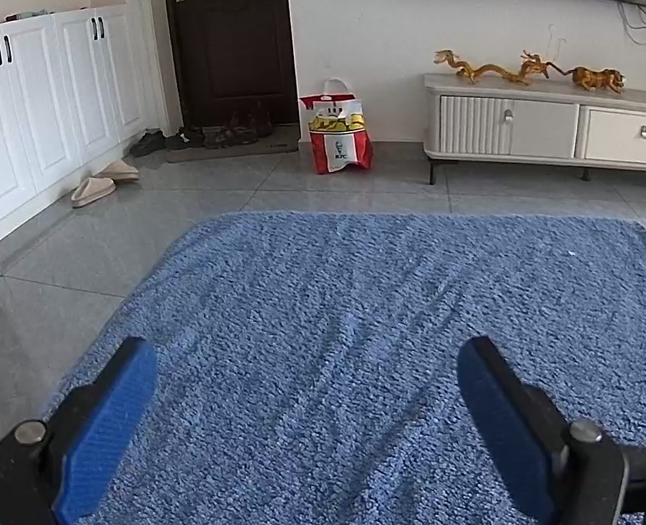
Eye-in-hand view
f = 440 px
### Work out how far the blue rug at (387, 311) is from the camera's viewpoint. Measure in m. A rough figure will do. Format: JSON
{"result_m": 0.39}

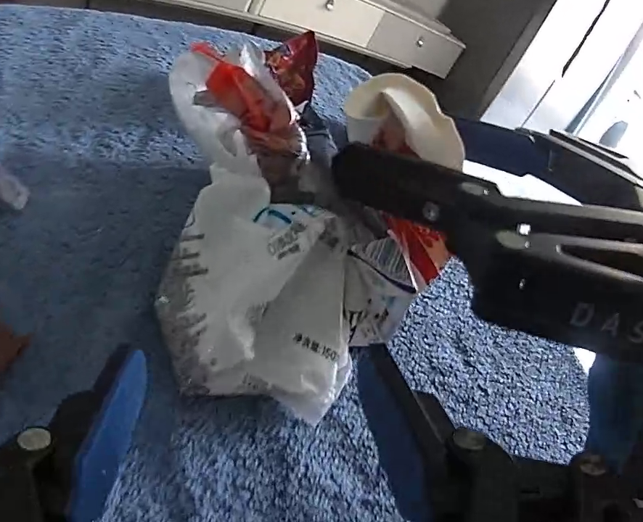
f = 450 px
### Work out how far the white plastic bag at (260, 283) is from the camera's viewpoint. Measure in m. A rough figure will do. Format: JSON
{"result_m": 0.17}

